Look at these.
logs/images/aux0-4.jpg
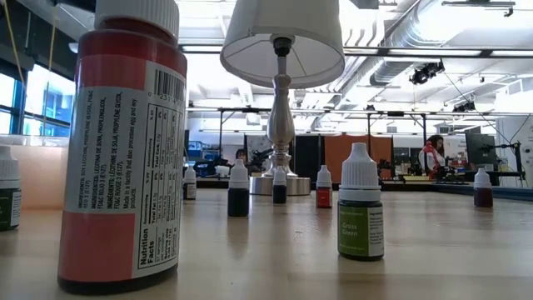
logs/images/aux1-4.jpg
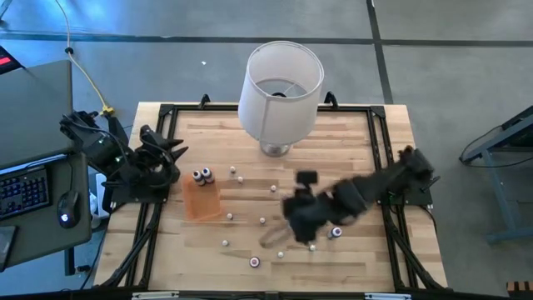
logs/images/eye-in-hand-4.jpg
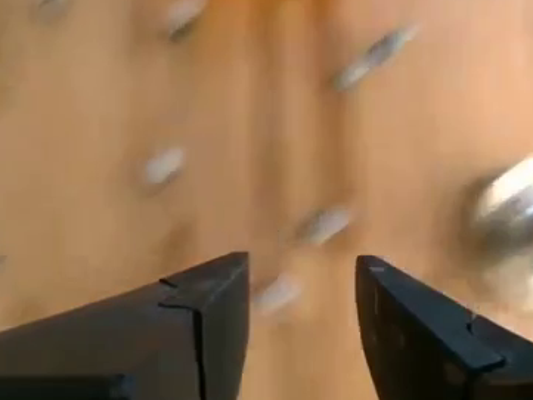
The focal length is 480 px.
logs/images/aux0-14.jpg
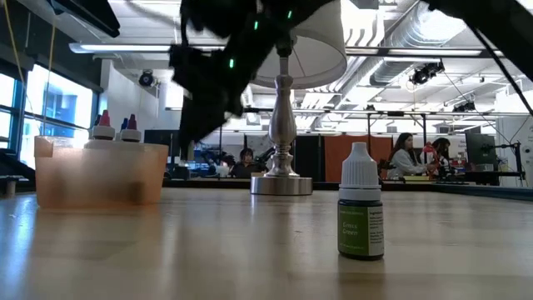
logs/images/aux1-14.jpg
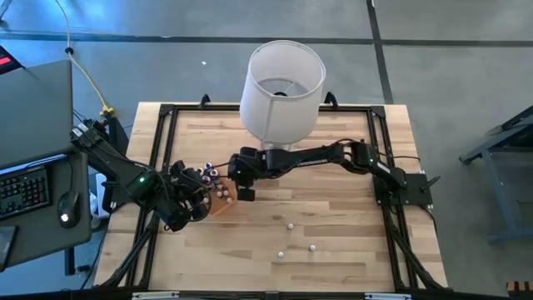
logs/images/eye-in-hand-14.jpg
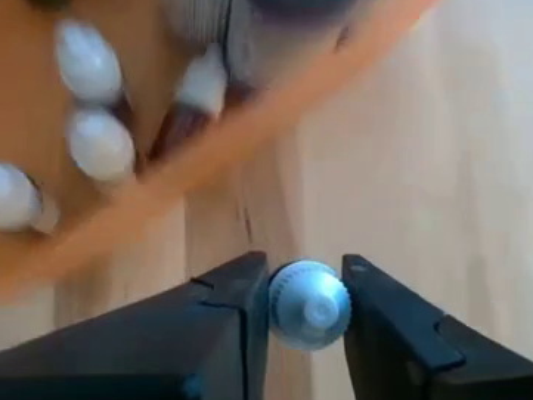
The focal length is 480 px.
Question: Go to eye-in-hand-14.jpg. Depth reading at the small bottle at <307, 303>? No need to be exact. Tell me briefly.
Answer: Approximately 89 millimetres.

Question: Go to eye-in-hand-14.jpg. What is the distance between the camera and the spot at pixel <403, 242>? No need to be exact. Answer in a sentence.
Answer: I'd say 171 millimetres.

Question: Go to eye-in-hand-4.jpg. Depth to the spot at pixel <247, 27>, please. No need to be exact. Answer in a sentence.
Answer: It's roughly 393 millimetres from the lens.

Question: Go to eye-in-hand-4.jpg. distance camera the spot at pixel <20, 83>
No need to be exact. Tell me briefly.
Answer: Somewhere near 332 millimetres.

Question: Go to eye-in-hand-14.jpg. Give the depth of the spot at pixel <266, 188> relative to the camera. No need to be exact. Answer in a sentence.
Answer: Its depth is about 169 millimetres.

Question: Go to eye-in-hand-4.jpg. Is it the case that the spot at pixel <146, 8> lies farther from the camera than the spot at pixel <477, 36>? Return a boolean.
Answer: false

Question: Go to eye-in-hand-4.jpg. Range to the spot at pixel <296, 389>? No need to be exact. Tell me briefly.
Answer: Close to 363 millimetres.

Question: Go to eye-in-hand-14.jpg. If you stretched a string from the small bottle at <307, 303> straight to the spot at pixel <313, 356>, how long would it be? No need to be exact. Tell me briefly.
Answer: Straight line: 78 millimetres.

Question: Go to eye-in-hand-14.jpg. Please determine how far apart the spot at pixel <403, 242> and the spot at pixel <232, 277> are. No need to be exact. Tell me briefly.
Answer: Best guess: 100 millimetres.

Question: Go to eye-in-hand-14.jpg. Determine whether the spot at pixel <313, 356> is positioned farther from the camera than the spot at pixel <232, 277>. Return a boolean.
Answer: true

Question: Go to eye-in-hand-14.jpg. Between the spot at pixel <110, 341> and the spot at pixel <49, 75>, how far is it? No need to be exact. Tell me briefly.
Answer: Around 141 millimetres, point to point.

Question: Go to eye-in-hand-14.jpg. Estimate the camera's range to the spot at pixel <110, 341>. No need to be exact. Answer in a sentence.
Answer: It's about 54 millimetres away.

